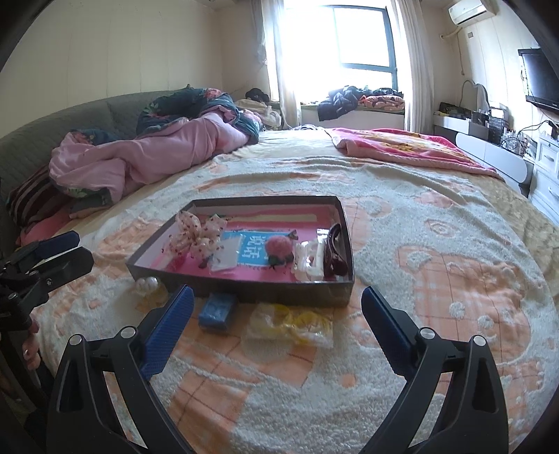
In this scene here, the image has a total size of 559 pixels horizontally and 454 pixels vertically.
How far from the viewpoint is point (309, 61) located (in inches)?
96.96

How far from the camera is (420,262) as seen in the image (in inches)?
10.00

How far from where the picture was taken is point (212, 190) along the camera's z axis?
1.949ft

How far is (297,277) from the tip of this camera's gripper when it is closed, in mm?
121

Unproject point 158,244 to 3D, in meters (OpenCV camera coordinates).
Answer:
(-0.202, 0.025, 0.327)

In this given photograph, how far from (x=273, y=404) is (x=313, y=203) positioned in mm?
337

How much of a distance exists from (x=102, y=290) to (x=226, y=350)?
249 millimetres

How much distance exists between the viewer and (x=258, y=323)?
0.190m

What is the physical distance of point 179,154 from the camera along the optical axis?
78.8 cm

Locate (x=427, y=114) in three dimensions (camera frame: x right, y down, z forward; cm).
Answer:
(192.3, -146.8, 194.6)

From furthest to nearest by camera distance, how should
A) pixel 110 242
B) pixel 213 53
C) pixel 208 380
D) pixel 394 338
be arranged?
1. pixel 213 53
2. pixel 110 242
3. pixel 208 380
4. pixel 394 338

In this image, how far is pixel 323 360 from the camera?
0.534ft

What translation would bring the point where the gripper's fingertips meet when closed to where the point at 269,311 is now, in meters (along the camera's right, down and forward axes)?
(-0.009, 0.045, 0.075)

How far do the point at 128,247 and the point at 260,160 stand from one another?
1.928 feet

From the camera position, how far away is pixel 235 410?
0.400ft

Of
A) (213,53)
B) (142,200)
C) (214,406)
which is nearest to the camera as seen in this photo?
(214,406)

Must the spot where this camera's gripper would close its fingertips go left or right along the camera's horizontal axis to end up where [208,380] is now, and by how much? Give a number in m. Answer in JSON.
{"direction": "left", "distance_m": 0.061}

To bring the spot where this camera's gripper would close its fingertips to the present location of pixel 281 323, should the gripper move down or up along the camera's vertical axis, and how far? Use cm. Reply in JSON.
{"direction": "down", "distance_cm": 5.2}

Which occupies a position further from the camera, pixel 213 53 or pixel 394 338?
pixel 213 53

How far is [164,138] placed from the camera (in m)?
0.755

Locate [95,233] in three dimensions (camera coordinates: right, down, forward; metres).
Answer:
(-0.493, 0.012, 0.429)

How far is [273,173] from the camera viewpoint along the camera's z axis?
0.603 metres

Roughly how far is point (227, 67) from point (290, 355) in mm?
3357

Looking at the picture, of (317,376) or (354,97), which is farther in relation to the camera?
(354,97)

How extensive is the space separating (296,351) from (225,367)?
6.7cm

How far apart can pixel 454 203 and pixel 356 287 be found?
0.352 m

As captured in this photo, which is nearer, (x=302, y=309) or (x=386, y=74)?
(x=302, y=309)
